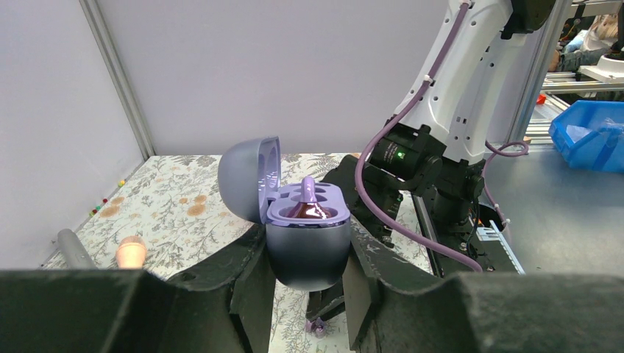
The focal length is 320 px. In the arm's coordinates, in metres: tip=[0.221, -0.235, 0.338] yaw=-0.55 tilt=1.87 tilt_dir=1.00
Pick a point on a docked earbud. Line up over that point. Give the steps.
Docked earbud: pixel (307, 198)
Where the gripper would land: below the image
Offset right in the image: about 0.002 m
Offset up in the image: about -0.020 m, ignoring height (the point only appears above the landing spot because of the viewpoint)
Image right, in the arm's axes = (cos(yaw), sin(yaw)) = (cos(-0.55), sin(-0.55)) = (0.853, -0.523)
Image up, in the arm's axes = (-sin(yaw), cos(yaw)) = (0.523, 0.853)
Move = offset right * image right + offset up * image up = 0.002 * (0.853, -0.523) + (-0.020) * (0.523, 0.853) = (-0.009, -0.018) m
Target = tip + move = (0.221, -0.235) + (-0.009, -0.018) = (0.212, -0.253) m
Length of the move = sqrt((-0.009)^2 + (-0.018)^2) = 0.02012 m
Lined up before the move (within 0.02 m)? 0.02012 >= 0.02, so no
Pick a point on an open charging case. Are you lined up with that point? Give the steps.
Open charging case: pixel (305, 246)
Where the gripper would land: below the image
Offset right in the image: about 0.001 m
Offset up in the image: about -0.038 m, ignoring height (the point only appears above the landing spot because of the viewpoint)
Image right, in the arm's axes = (cos(yaw), sin(yaw)) = (cos(-0.55), sin(-0.55)) = (0.853, -0.523)
Image up, in the arm's axes = (-sin(yaw), cos(yaw)) = (0.523, 0.853)
Move = offset right * image right + offset up * image up = 0.001 * (0.853, -0.523) + (-0.038) * (0.523, 0.853) = (-0.019, -0.033) m
Target = tip + move = (0.221, -0.235) + (-0.019, -0.033) = (0.202, -0.268) m
Length of the move = sqrt((-0.019)^2 + (-0.033)^2) = 0.038 m
Lined up (within 0.02 m)? 0.038 >= 0.02, so no
